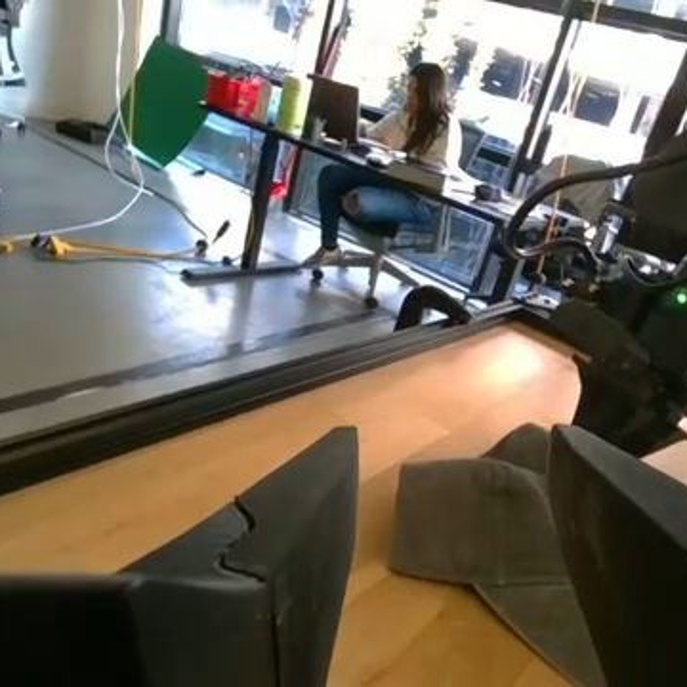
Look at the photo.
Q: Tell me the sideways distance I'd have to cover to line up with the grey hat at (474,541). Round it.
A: 3 centimetres to the right
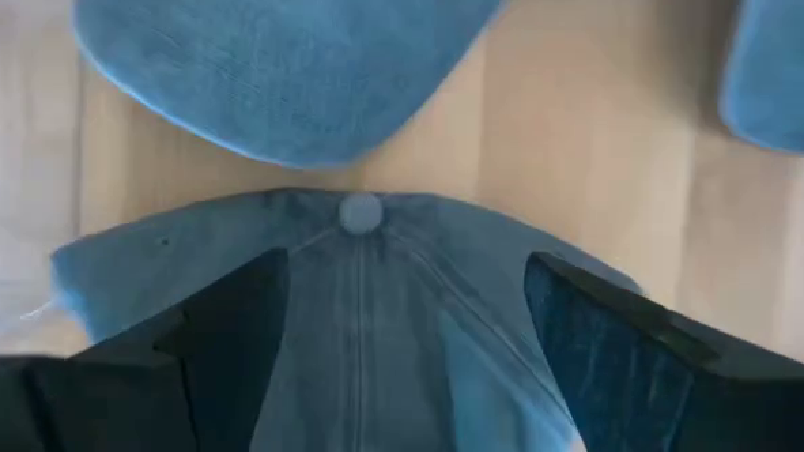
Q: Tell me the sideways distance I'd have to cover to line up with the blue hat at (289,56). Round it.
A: 4 centimetres to the left
